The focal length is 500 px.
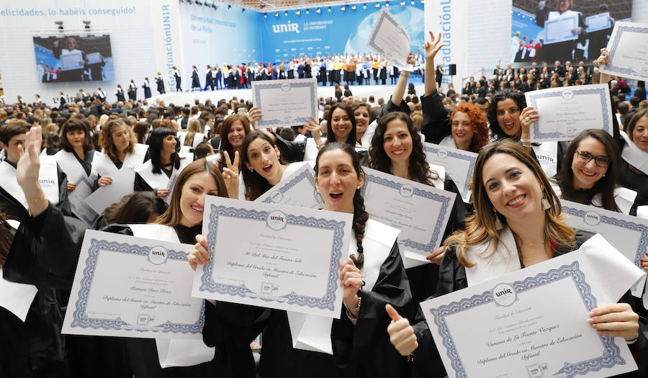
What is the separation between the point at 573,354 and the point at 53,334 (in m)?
2.26

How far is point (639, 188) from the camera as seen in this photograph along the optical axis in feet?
11.8

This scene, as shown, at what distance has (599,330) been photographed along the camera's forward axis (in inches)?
63.4

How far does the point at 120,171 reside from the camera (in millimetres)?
5160

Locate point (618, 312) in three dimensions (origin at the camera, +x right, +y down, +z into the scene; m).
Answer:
(0.95, 0.40, 1.60)

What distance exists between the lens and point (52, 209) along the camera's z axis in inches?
88.6

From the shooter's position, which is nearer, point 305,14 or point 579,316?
point 579,316

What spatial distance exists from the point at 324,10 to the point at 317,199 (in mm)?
32246

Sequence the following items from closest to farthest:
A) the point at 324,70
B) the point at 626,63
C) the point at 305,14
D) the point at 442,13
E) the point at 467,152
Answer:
the point at 467,152
the point at 626,63
the point at 442,13
the point at 324,70
the point at 305,14

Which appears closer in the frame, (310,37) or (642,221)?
(642,221)

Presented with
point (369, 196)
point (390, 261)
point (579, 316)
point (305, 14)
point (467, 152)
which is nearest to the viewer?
point (579, 316)

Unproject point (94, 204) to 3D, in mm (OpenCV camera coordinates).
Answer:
(-2282, 158, 4961)

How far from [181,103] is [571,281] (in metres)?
26.9

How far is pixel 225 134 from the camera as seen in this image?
16.1 ft

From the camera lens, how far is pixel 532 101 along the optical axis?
4.00 meters

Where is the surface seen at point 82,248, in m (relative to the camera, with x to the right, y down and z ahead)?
(-1.00, 0.25, 2.06)

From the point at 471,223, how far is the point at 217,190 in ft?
4.13

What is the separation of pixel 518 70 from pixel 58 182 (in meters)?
21.9

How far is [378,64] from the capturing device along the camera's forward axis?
2712 centimetres

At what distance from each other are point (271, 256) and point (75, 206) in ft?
12.1

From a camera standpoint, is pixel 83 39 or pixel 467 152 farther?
pixel 83 39

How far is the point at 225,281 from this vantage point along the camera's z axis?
1.98m

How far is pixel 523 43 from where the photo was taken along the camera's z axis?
77.4 ft
